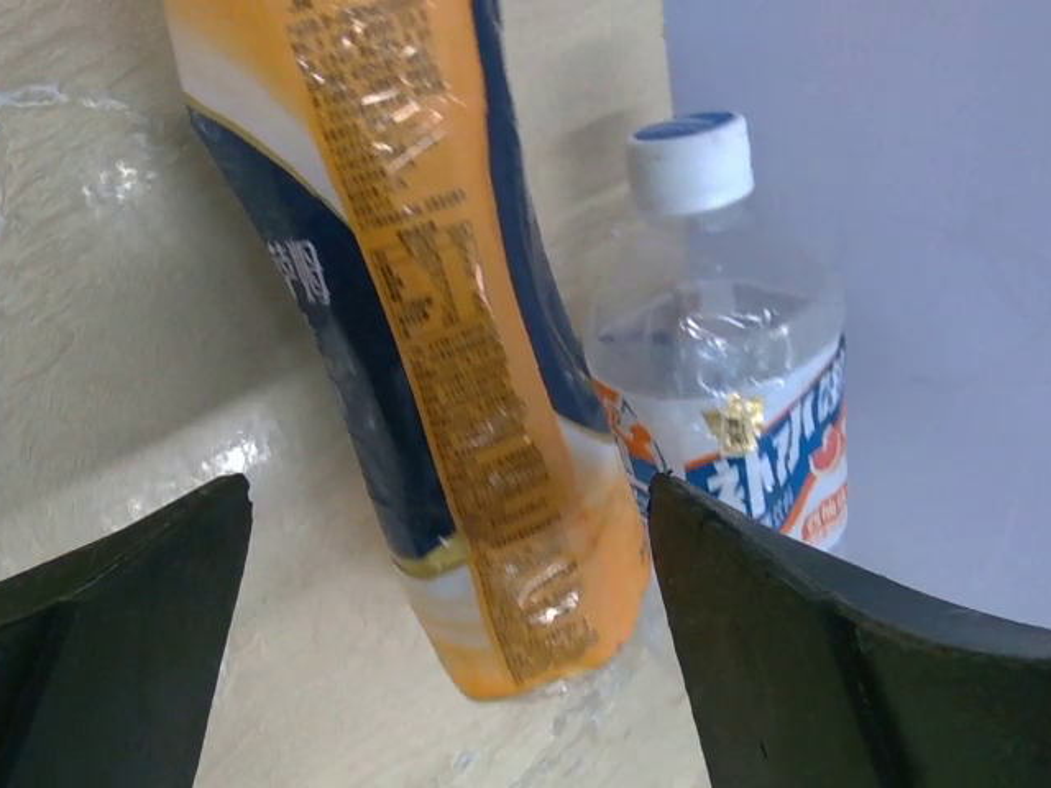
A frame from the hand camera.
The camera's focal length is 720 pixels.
### Do you know how wide the white cap located at (x=688, y=151) is? Reply in plain English.
Measured across, the white cap located at (x=688, y=151) comes to 1.2 inches.

